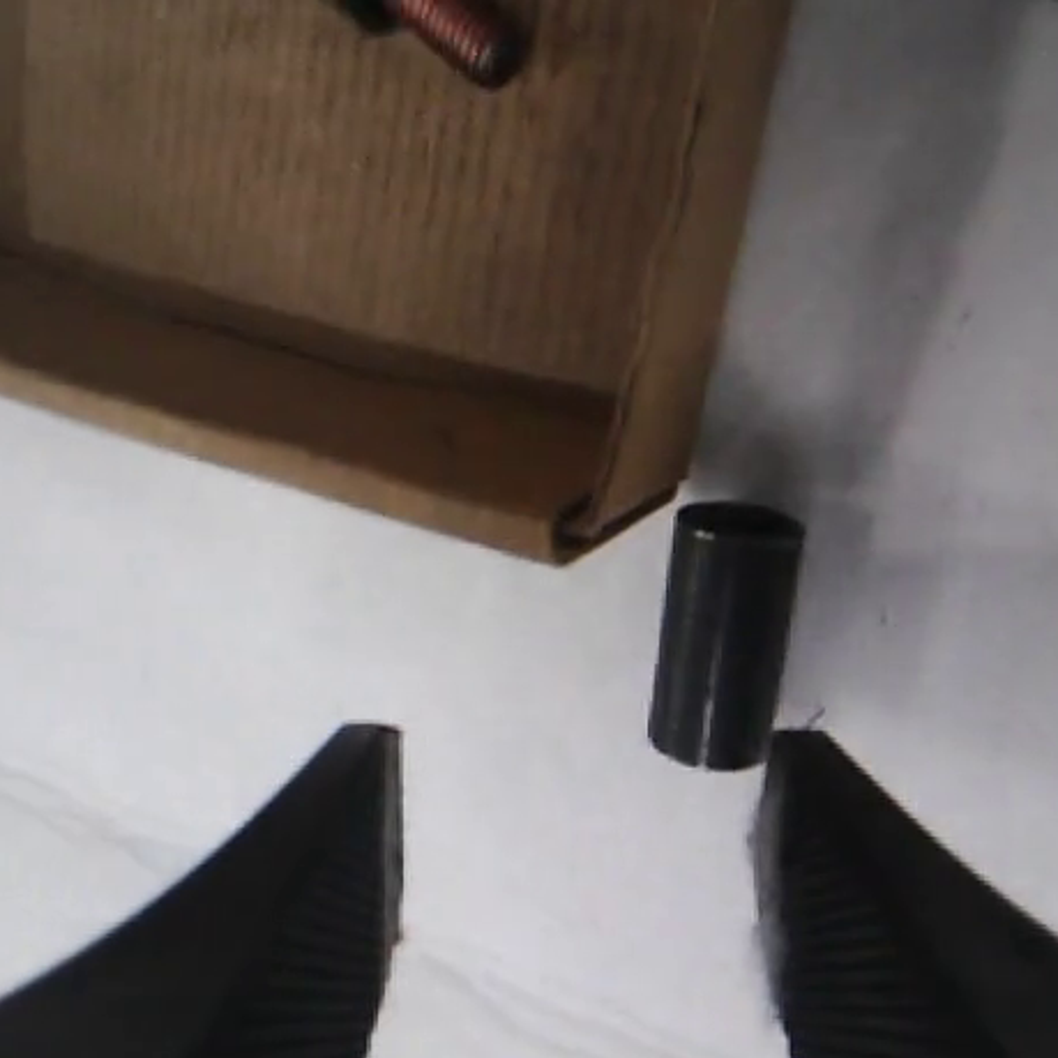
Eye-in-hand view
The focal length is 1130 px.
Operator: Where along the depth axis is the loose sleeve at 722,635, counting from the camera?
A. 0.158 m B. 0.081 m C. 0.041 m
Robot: A
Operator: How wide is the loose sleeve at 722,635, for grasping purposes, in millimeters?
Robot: 18 mm
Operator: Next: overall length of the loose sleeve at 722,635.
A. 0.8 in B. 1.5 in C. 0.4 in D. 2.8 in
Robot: B
